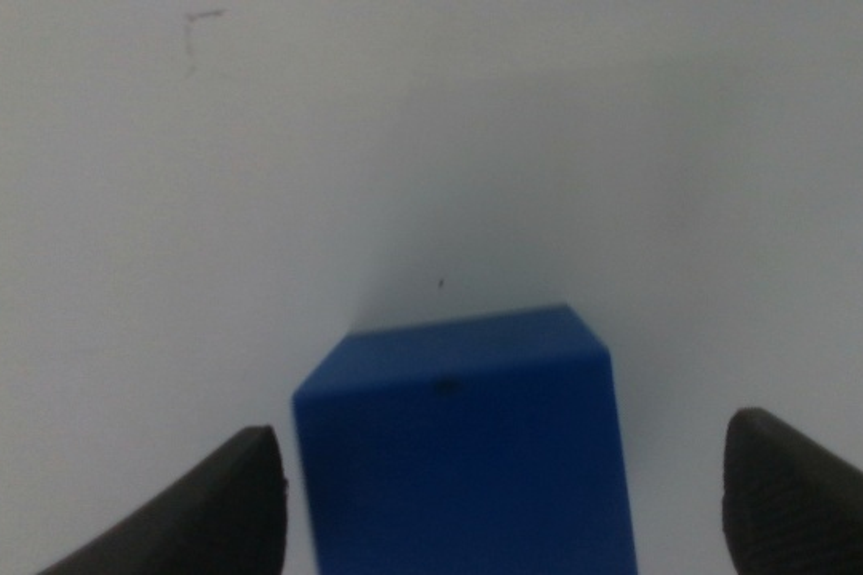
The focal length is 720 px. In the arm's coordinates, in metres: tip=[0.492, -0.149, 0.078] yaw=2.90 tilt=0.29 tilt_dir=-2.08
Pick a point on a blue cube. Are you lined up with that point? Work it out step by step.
Blue cube: at (462, 440)
Spot straight below the gripper: (504, 455)
Gap right in the picture: about -0.008 m
Gap up in the picture: about 0.003 m
Picture right, in the arm's axes = (cos(yaw), sin(yaw)) = (cos(2.90), sin(2.90)) = (-0.971, 0.239)
Picture up, in the arm's axes = (-sin(yaw), cos(yaw)) = (-0.239, -0.971)
Move = gap right * picture right + gap up * picture up = -0.008 * (-0.971, 0.239) + 0.003 * (-0.239, -0.971) = (0.007, -0.005) m
New position = tip + move = (0.492, -0.149) + (0.007, -0.005) = (0.499, -0.154) m
Length of the move = sqrt(0.007^2 + (-0.005)^2) = 0.009 m
Lined up (within 0.02 m)? 0.009 < 0.02, so yes
